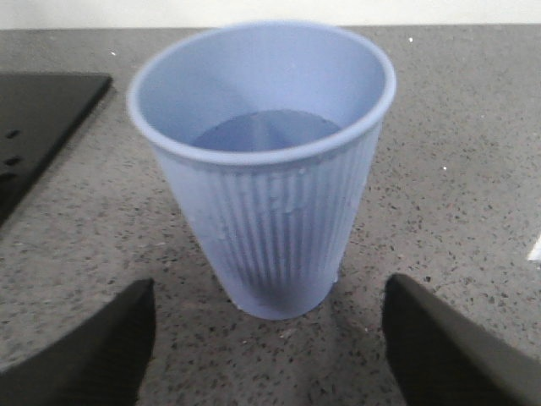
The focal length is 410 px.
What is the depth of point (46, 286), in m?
0.208
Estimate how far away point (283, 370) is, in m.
0.170
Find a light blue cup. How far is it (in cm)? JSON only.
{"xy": [269, 215], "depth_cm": 11.9}
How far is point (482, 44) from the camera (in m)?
0.350
